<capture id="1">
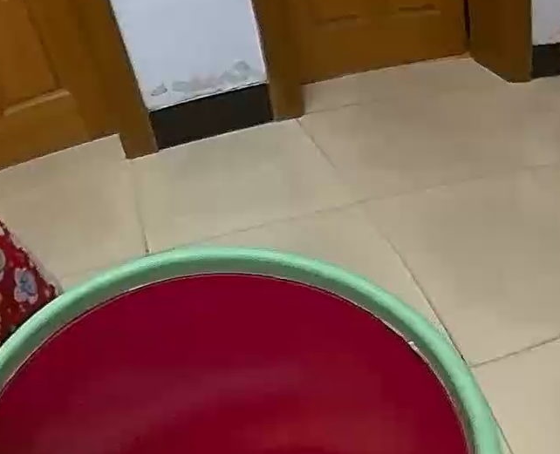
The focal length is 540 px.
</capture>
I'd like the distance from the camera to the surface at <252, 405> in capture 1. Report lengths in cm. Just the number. 31.4
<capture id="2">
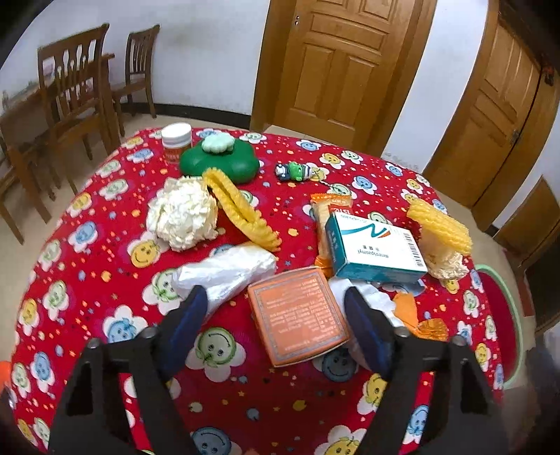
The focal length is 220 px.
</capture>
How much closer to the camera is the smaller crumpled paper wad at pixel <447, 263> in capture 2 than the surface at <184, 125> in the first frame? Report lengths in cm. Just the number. 134.7
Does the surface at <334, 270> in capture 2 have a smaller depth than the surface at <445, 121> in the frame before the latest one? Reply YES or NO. YES
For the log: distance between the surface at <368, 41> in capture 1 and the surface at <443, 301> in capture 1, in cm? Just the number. 111.3
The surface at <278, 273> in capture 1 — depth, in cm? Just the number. 26.7
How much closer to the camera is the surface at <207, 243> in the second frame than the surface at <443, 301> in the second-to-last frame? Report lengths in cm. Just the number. 79.2
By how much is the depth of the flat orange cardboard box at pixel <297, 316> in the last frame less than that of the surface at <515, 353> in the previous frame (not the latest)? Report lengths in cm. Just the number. 75.1
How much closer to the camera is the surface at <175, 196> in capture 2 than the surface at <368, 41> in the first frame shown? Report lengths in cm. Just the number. 163.7
